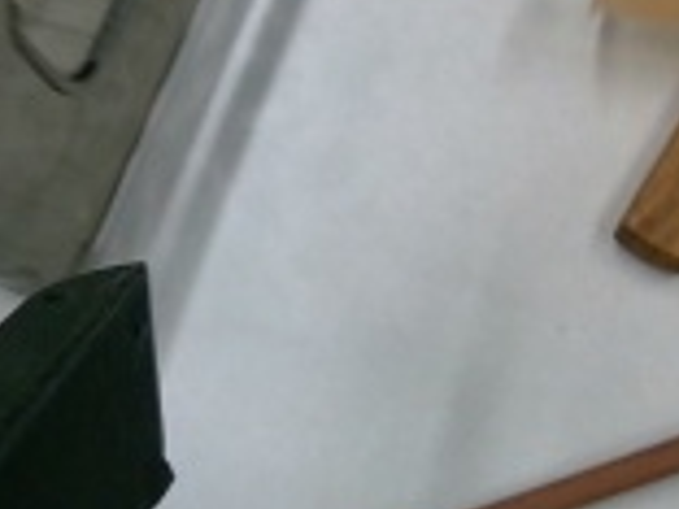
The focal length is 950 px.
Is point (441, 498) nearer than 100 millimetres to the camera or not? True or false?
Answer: false
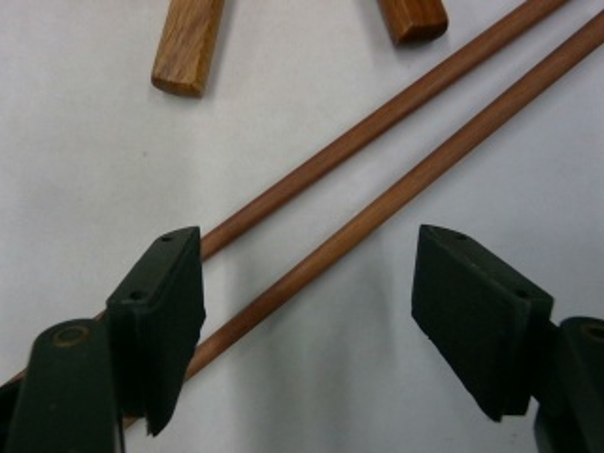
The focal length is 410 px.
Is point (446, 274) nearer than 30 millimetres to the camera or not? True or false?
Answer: false
